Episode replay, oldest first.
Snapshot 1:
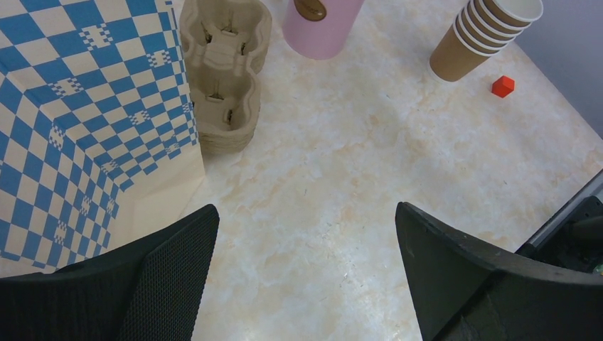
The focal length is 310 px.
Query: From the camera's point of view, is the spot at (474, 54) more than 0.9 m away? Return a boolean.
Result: False
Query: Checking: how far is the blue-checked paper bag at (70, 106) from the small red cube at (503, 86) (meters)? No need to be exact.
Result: 0.63 m
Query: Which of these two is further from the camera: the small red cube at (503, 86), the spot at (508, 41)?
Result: The small red cube at (503, 86)
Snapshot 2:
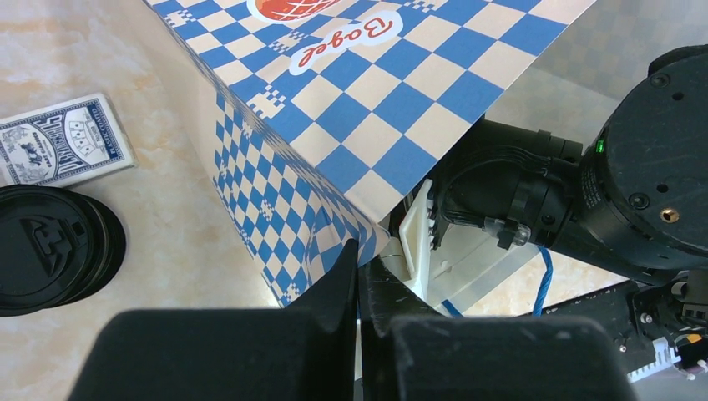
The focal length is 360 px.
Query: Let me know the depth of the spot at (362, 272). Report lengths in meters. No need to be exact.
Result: 0.11 m
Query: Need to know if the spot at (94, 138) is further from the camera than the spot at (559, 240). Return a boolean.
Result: True
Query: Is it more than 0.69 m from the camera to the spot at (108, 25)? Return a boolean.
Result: False
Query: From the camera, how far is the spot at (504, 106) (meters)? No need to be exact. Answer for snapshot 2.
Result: 0.44 m
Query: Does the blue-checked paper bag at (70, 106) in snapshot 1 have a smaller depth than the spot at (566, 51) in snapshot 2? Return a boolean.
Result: True
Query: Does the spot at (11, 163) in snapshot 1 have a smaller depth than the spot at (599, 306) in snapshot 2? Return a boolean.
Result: True
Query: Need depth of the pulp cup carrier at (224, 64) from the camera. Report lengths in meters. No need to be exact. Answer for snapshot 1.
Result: 0.35 m
